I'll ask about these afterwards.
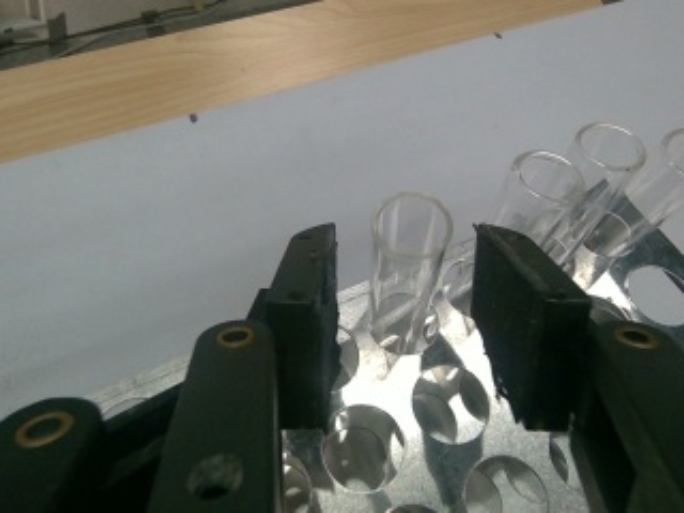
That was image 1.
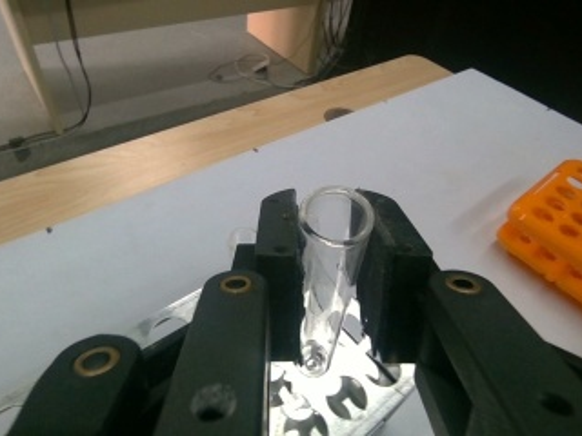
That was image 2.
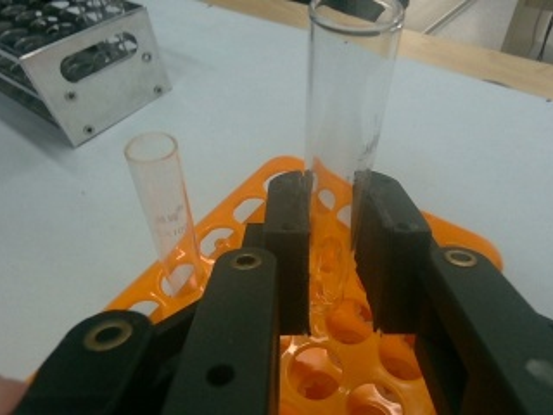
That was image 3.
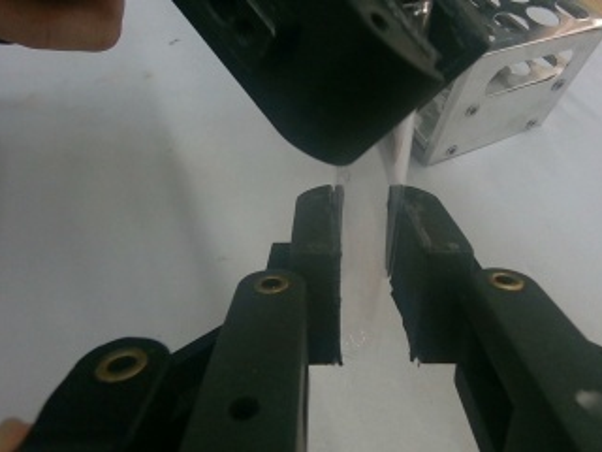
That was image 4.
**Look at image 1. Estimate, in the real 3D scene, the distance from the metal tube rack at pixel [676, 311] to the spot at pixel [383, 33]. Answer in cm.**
27.7 centimeters

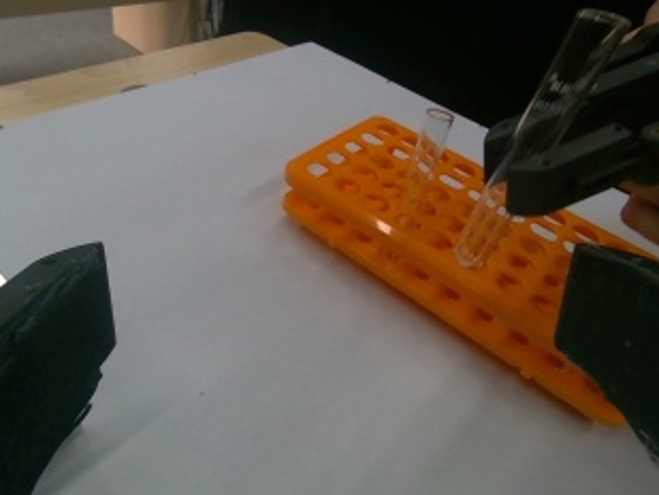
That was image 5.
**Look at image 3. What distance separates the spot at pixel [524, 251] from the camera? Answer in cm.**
20.1 centimeters

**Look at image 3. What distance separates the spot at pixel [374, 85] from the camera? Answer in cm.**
6.5 centimeters

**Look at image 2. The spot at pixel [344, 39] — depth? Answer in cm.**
148.9 centimeters

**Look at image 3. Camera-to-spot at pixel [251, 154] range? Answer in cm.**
28.2 centimeters

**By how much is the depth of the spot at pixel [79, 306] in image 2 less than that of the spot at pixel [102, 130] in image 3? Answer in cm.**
5.0 centimeters

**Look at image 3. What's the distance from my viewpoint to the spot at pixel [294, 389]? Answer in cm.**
12.4 centimeters

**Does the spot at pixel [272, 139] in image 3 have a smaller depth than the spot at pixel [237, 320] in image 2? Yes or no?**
no

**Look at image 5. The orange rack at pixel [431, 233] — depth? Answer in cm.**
28.9 centimeters

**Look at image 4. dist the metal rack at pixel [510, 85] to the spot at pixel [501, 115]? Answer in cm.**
2.2 centimeters

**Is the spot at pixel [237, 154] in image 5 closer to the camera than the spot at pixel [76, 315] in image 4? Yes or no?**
no

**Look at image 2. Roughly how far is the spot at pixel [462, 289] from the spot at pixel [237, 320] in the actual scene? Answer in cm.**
4.1 centimeters

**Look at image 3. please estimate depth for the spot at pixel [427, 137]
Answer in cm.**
27.5 centimeters

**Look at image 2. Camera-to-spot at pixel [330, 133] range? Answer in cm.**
44.2 centimeters

